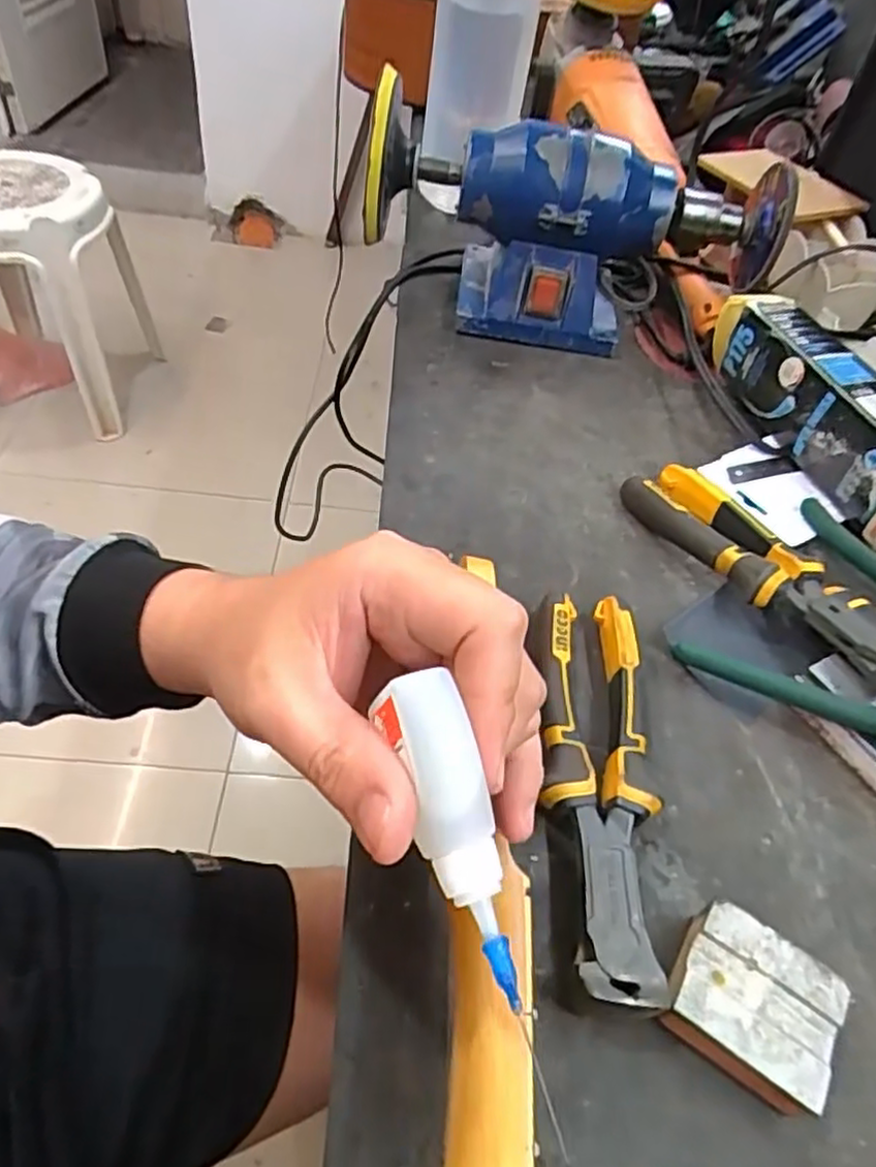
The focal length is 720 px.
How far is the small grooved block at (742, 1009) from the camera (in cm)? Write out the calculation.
Edge pixels: (678, 952), (832, 1059)
Real size across the line of sight ≈ 7.6 cm
Apparent size = √((832 - 678)² + (1059 - 952)²) = 188 px
Depth = focal length · real size / apparent size = 720 · 7.6 / 188 = 29.1 cm
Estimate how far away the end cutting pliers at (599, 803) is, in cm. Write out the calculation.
Edge pixels: (602, 599), (636, 1010)
Real size across the line of sight ≈ 20.0 cm
Apparent size = √((636 - 602)² + (1010 - 599)²) = 412 px
Depth = focal length · real size / apparent size = 720 · 20.0 / 412 = 35.0 cm
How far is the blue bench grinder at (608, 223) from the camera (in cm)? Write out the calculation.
Edge pixels: (365, 171), (772, 269)
Real size across the line of sight ≈ 33.9 cm
Apparent size = √((772 - 365)² + (269 - 171)²) = 419 px
Depth = focal length · real size / apparent size = 720 · 33.9 / 419 = 58.3 cm
